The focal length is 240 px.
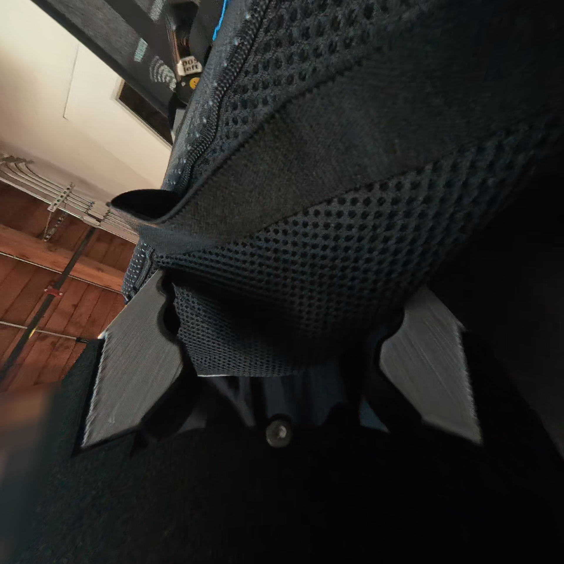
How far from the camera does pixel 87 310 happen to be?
2296 mm

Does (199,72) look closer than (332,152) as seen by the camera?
No

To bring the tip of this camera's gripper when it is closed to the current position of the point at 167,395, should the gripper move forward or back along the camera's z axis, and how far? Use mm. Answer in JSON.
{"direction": "back", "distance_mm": 90}

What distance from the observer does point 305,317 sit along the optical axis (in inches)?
4.30

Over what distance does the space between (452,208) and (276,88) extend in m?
0.064

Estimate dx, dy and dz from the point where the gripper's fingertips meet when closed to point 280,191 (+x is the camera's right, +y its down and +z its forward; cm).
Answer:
(0.0, -1.8, -6.9)

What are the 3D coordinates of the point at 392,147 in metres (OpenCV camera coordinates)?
(0.032, -0.039, 0.068)

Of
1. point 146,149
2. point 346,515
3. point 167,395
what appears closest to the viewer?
point 346,515

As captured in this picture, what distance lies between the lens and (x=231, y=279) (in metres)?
0.109

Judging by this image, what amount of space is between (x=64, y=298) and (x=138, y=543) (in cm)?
295.7

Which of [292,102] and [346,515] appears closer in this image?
[346,515]

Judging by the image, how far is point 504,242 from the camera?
0.445ft

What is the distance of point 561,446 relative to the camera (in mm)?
109

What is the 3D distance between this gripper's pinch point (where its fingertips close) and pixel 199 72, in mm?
377

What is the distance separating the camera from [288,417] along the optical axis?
0.204 meters

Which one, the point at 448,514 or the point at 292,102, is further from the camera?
the point at 292,102

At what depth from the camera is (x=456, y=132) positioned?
0.063m

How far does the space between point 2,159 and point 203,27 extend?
9.094 ft

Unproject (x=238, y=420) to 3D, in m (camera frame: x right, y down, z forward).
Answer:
(-0.040, 0.129, 0.220)

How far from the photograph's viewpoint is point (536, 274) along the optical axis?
0.404 ft

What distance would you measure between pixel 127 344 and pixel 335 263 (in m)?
0.078

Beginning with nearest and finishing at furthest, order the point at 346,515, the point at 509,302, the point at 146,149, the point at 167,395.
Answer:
the point at 346,515 < the point at 167,395 < the point at 509,302 < the point at 146,149

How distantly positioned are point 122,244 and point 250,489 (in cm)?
332.9

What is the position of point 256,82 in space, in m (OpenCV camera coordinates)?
(-0.008, -0.061, 0.072)

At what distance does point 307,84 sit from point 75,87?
2.441 meters

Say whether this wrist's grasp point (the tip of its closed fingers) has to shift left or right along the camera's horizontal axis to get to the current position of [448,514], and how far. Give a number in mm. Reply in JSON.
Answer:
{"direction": "right", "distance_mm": 29}

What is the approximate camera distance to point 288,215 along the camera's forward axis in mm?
87
